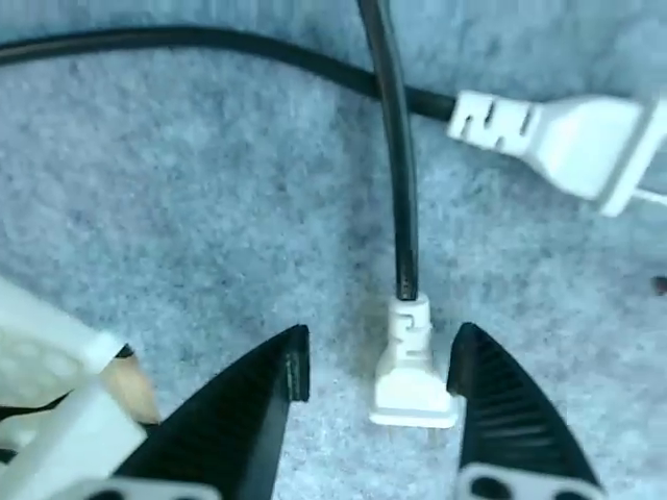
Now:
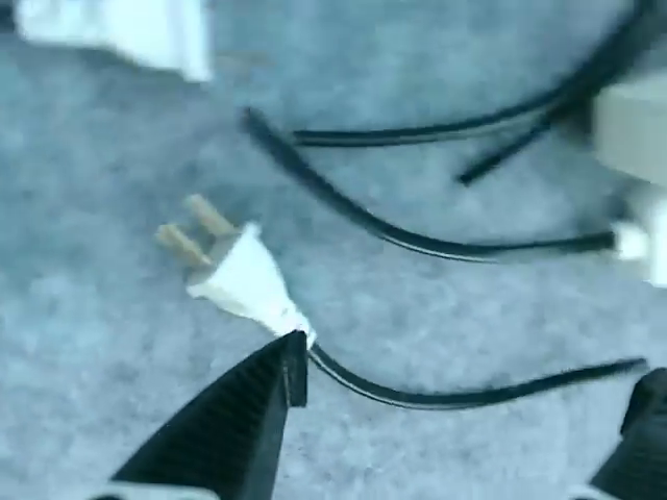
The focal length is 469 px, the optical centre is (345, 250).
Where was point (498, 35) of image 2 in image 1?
out of view
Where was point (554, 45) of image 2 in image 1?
out of view
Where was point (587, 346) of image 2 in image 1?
out of view
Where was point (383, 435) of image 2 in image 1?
out of view
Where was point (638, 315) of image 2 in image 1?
out of view
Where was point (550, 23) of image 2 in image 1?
out of view
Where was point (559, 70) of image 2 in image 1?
out of view
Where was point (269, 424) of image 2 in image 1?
on the gripper
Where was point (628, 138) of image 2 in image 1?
out of view
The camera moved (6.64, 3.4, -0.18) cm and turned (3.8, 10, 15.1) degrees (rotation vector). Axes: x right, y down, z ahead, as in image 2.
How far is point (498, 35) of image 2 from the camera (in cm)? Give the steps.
Same point in image 1: out of view, so can't triangulate
Depth ≈ 12.7 cm
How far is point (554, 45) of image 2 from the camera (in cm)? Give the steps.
Same point in image 1: out of view, so can't triangulate
Depth ≈ 13.0 cm
